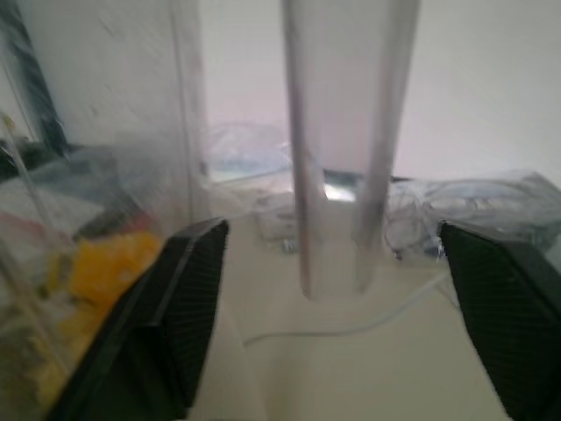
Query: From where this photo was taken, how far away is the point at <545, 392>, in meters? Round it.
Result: 0.06 m
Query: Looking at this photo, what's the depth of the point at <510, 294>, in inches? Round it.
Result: 3 in
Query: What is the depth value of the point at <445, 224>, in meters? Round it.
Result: 0.10 m
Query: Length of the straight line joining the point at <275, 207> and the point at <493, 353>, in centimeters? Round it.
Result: 36 cm
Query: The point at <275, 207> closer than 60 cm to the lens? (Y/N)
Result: Y
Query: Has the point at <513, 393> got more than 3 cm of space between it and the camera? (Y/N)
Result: Y
